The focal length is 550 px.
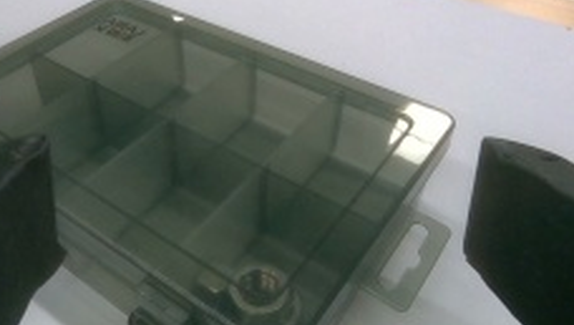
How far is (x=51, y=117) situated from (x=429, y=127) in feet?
0.529

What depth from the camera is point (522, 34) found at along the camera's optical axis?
0.379 meters

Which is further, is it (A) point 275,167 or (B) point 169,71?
(B) point 169,71

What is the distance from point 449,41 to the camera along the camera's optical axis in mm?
366

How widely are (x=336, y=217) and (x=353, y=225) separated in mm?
11

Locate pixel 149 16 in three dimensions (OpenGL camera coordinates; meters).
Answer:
(-0.076, 0.081, -0.292)

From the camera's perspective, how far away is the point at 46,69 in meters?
0.259

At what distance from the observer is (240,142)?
0.280 meters

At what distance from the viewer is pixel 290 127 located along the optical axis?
282 mm

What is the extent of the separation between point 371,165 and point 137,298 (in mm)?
134

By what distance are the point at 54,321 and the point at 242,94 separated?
13.5 cm

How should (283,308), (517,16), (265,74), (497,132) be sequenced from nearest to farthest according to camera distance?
(283,308) → (265,74) → (497,132) → (517,16)

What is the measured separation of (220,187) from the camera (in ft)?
0.771

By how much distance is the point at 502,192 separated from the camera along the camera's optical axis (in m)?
0.095

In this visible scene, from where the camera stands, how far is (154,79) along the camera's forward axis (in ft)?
0.924

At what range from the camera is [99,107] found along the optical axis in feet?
0.825

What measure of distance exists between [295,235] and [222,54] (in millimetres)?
106

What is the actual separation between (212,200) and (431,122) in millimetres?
98

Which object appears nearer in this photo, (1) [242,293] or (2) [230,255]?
(1) [242,293]

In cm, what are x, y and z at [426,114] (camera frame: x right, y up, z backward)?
(5.7, 2.0, -23.7)

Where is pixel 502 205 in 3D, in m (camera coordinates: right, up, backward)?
(0.034, -0.007, -0.095)

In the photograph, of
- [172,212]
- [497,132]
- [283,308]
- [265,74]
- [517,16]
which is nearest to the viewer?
[283,308]

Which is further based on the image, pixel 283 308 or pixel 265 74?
pixel 265 74
